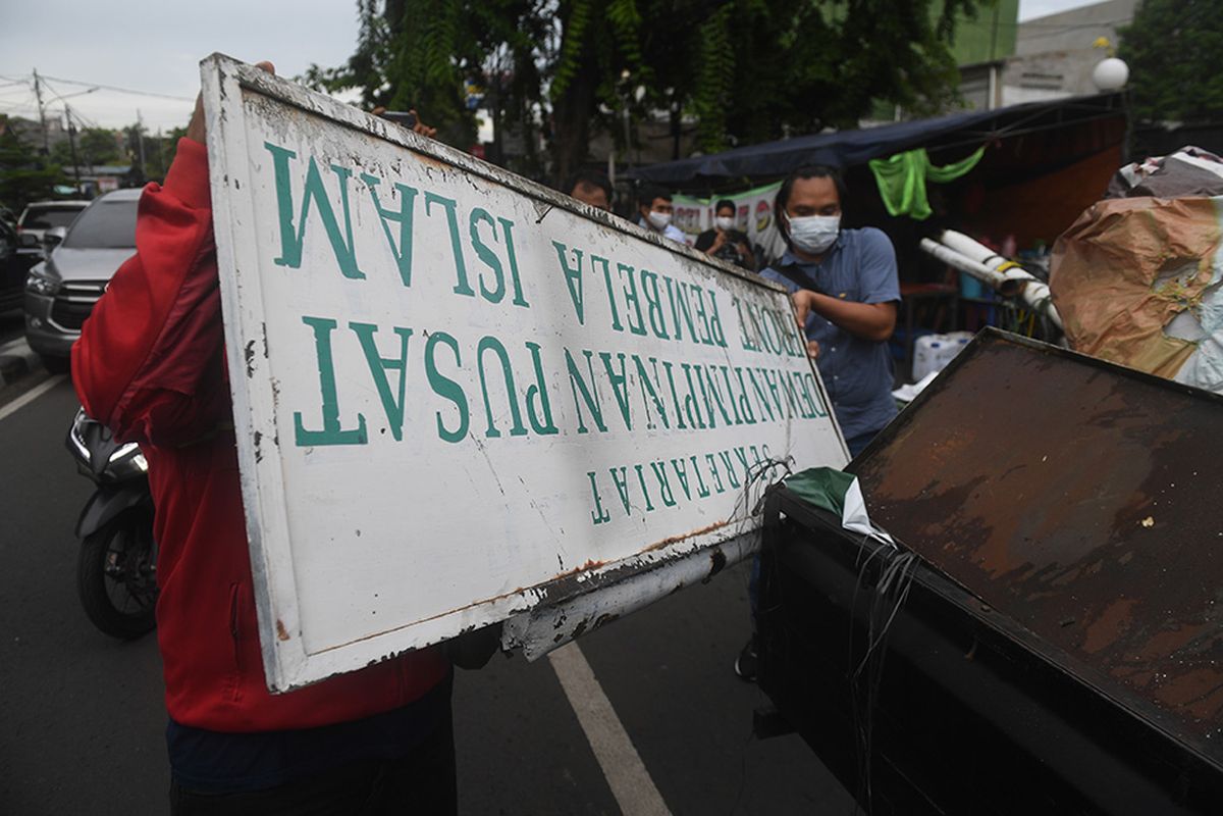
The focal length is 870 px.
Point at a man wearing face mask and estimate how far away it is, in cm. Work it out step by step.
Location: (834, 316)
Endpoints: (753, 679), (838, 172)
Apparent span = √((838 - 753)² + (679 - 172)²) = 514 px
Actual span ≈ 161.6 cm
Depth = focal length · actual span / apparent span = 870 · 161.6 / 514 = 273.5 cm
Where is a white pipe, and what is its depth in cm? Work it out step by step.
Location: (1010, 273)
Endpoints: (943, 231), (1064, 326)
Apparent span = √((1064 - 943)² + (326 - 231)²) = 154 px
Actual span ≈ 58.4 cm
Depth = focal length · actual span / apparent span = 870 · 58.4 / 154 = 329.9 cm
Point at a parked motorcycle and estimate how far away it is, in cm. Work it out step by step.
Location: (115, 531)
Endpoints: (100, 423), (127, 639)
Apparent span = √((127 - 100)² + (639 - 423)²) = 218 px
Actual span ≈ 77.1 cm
Depth = focal length · actual span / apparent span = 870 · 77.1 / 218 = 307.7 cm
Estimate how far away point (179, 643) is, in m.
1.47
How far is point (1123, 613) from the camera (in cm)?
146.4
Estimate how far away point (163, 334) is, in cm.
129.9
